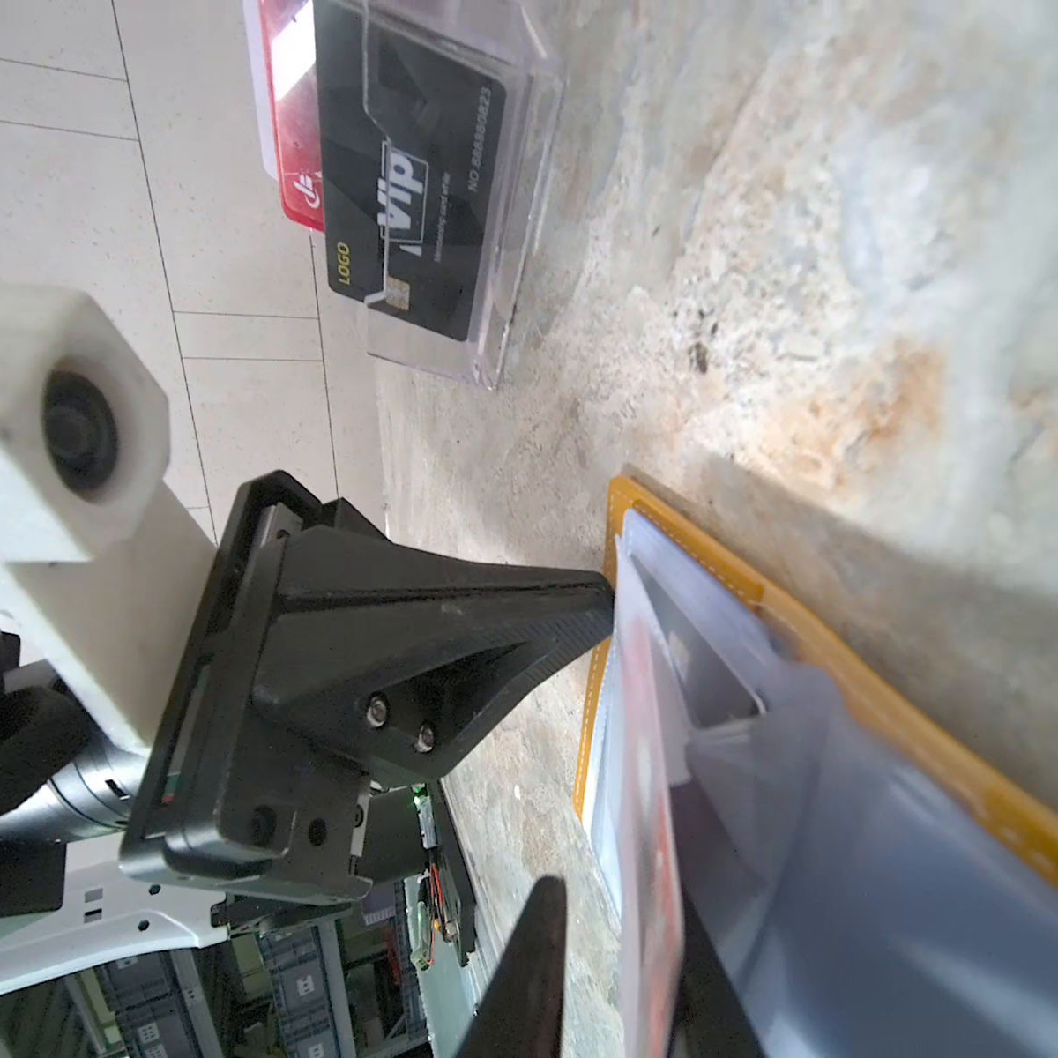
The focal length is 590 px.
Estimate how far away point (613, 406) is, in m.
0.15
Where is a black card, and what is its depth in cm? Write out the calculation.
Position in the image: (411, 160)
Opposite edges: (322, 159), (492, 183)
Span in pixels = sqrt((492 - 322)^2 + (183 - 159)^2) = 172 px
Real span: about 5.5 cm
Distance from the camera = focal length * real span / span in pixels = 590 * 5.5 / 172 = 18.9 cm
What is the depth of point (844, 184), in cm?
8.1
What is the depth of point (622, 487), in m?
0.14
